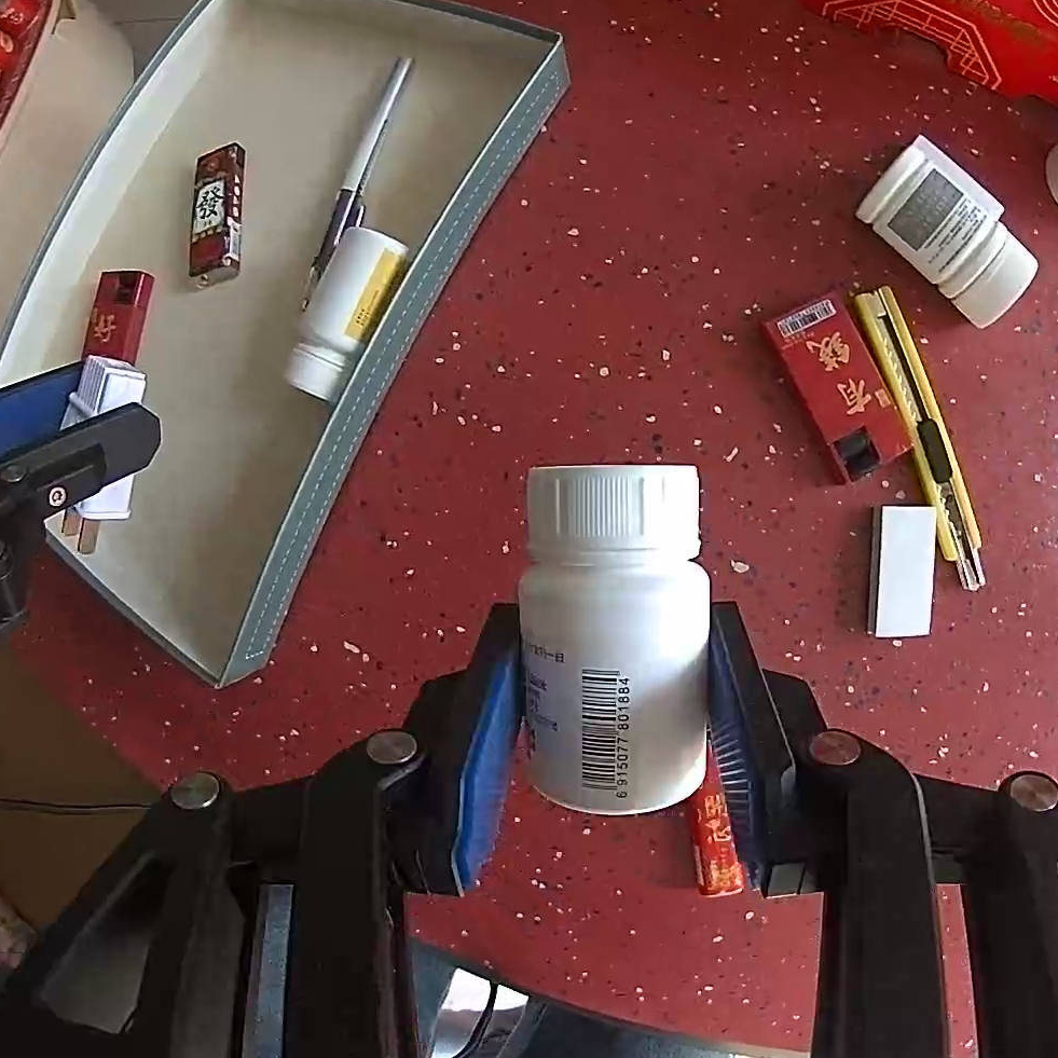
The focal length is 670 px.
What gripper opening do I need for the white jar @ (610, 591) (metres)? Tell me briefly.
The white jar @ (610, 591) is roughly 0.030 meters across.
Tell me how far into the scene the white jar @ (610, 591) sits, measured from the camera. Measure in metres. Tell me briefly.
Relative to the camera, the white jar @ (610, 591) sits at a depth of 0.100 meters.
